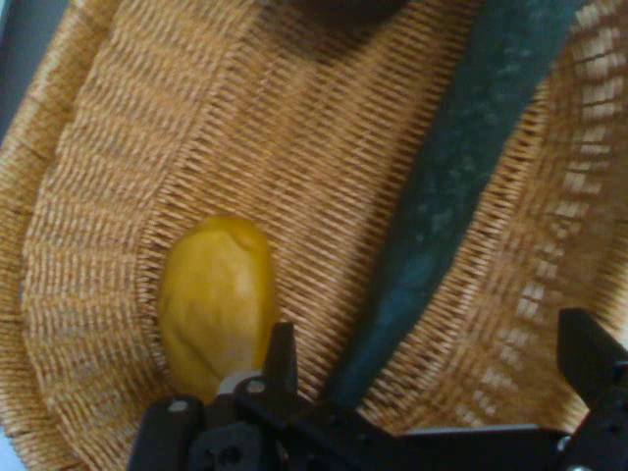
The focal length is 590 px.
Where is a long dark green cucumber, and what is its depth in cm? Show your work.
Pixel: (460, 167)
Edges: (410, 177), (474, 210)
Size in pixels = sqrt((474 - 410)^2 + (210 - 177)^2) = 72 px
Physical size ≈ 3.2 cm
Distance from the camera = focal length * physical size / size in pixels = 590 * 3.2 / 72 = 26.2 cm
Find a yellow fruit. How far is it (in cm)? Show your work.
Pixel: (217, 295)
Edges: (157, 316), (279, 300)
Size in pixels = sqrt((279 - 157)^2 + (316 - 300)^2) = 123 px
Physical size ≈ 5.7 cm
Distance from the camera = focal length * physical size / size in pixels = 590 * 5.7 / 123 = 27.3 cm
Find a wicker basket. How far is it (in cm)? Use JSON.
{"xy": [88, 325], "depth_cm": 29.5}
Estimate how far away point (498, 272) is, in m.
0.292
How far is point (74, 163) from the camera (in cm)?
29.3
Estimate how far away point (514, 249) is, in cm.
29.2
